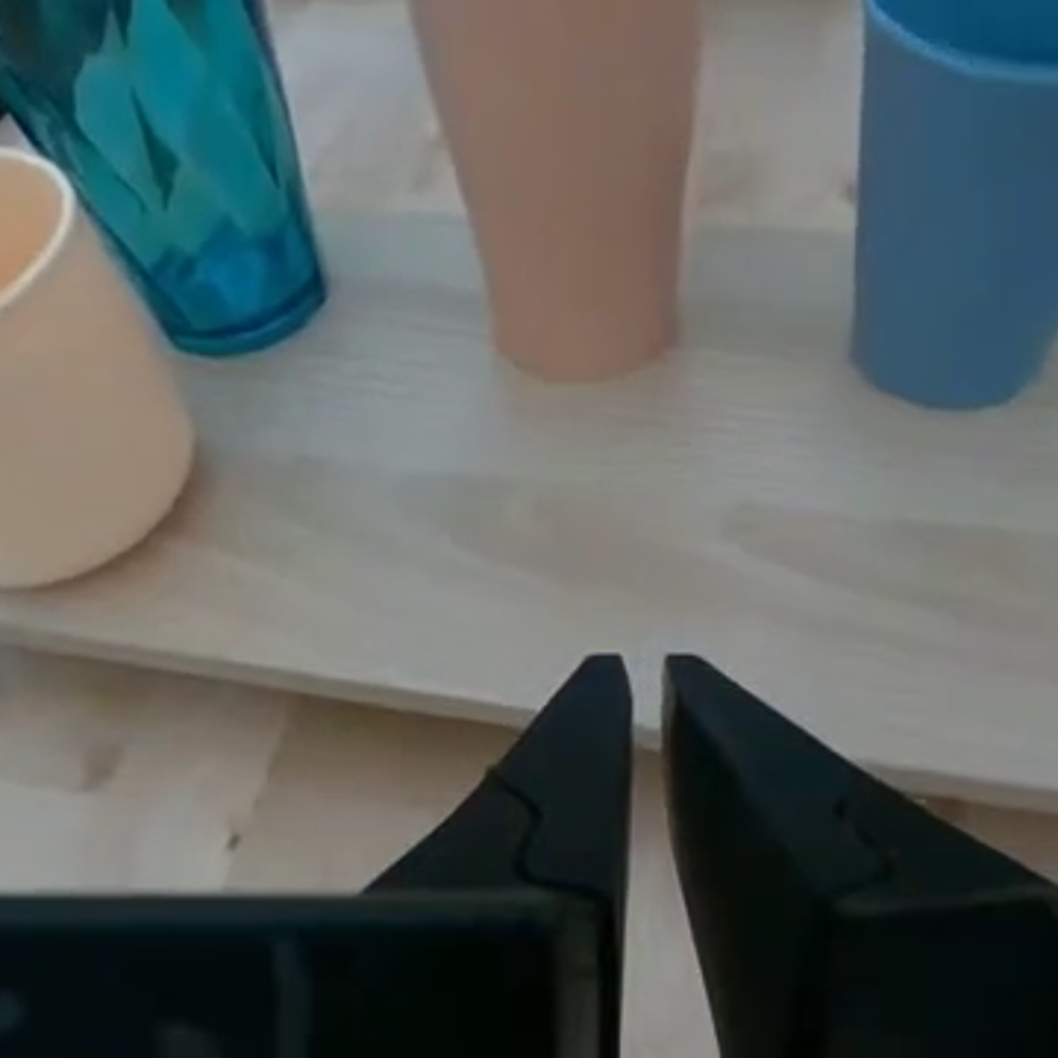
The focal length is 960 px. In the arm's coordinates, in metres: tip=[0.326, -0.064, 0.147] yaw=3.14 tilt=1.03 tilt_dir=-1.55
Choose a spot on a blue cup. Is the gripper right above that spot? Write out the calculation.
Blue cup: at (1030, 92)
Spot straight below the gripper: (634, 976)
Error right in the image ≈ 0.088 m
Error up in the image ≈ 0.138 m
Image right, in the arm's axes = (cos(yaw), sin(yaw)) = (cos(3.14), sin(3.14)) = (-1.000, 0.002)
Image up, in the arm's axes = (-sin(yaw), cos(yaw)) = (-0.002, -1.000)
Move = error right · image right + error up · image up = 0.088 · (-1.000, 0.002) + 0.138 · (-0.002, -1.000) = (-0.088, -0.138) m
Goal = tip + move = (0.326, -0.064) + (-0.088, -0.138) = (0.238, -0.202) m
Length of the move = √((-0.088)² + (-0.138)²) = 0.164 m
Lined up (within 0.02 m)? 0.164 ≥ 0.02, so no
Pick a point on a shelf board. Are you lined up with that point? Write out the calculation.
Shelf board: at (997, 586)
Spot straight below the gripper: (634, 976)
Error right in the image ≈ 0.100 m
Error up in the image ≈ 0.092 m
Image right, in the arm's axes = (cos(yaw), sin(yaw)) = (cos(3.14), sin(3.14)) = (-1.000, 0.002)
Image up, in the arm's axes = (-sin(yaw), cos(yaw)) = (-0.002, -1.000)
Move = error right · image right + error up · image up = 0.100 · (-1.000, 0.002) + 0.092 · (-0.002, -1.000) = (-0.100, -0.092) m
Goal = tip + move = (0.326, -0.064) + (-0.100, -0.092) = (0.226, -0.156) m
Length of the move = √((-0.100)² + (-0.092)²) = 0.136 m
Lined up (within 0.02 m)? 0.136 ≥ 0.02, so no
